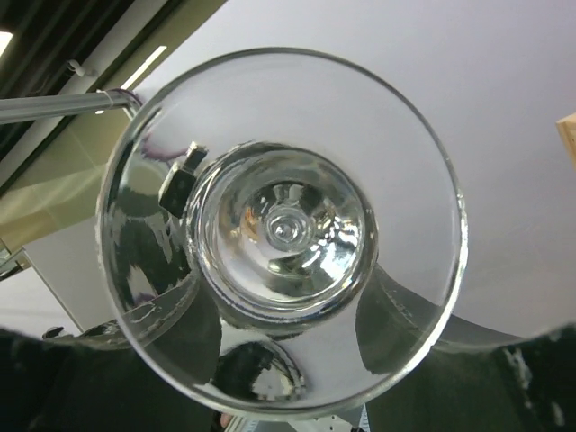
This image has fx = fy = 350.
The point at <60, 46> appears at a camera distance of 7.7ft.
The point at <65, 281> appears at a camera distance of 6.3ft.
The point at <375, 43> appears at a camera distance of 2.0ft.
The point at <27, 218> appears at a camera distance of 10.5ft.
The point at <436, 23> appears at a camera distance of 1.9ft.
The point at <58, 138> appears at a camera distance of 9.4ft.
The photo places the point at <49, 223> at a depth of 10.3ft.
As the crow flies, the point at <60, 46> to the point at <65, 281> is 5.2ft.
